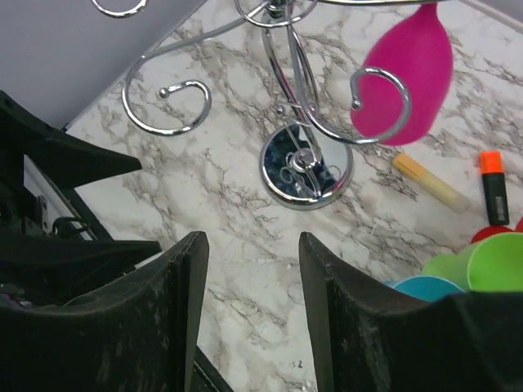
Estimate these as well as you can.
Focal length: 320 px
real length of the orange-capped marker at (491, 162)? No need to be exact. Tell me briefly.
That's around 104 millimeters.
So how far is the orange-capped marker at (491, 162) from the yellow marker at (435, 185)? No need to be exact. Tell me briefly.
Around 84 millimeters.
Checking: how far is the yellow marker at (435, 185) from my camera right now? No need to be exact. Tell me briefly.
Maybe 456 millimeters.
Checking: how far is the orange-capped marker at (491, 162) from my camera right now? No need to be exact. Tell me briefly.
It's roughly 448 millimeters from the lens.
